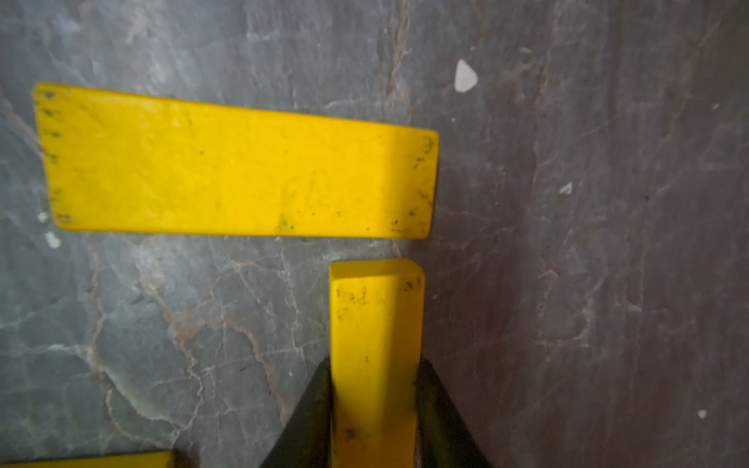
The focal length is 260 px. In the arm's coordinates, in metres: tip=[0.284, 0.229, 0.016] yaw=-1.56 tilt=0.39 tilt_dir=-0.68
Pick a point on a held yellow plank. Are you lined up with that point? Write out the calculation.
Held yellow plank: pixel (377, 308)
Where the gripper would land: (372, 378)
Error right in the picture ≈ -0.001 m
Error up in the picture ≈ 0.029 m
Picture right, in the arm's axes = (cos(yaw), sin(yaw)) = (cos(-1.56), sin(-1.56)) = (0.011, -1.000)
Picture up, in the arm's axes = (-sin(yaw), cos(yaw)) = (1.000, 0.011)
Move = error right × picture right + error up × picture up = -0.001 × (0.011, -1.000) + 0.029 × (1.000, 0.011) = (0.029, 0.001) m
New position = tip + move = (0.284, 0.229) + (0.029, 0.001) = (0.313, 0.230) m
Length of the move = √(0.029² + 0.001²) = 0.029 m
Lined up (within 0.02 m)? 0.029 ≥ 0.02, so no
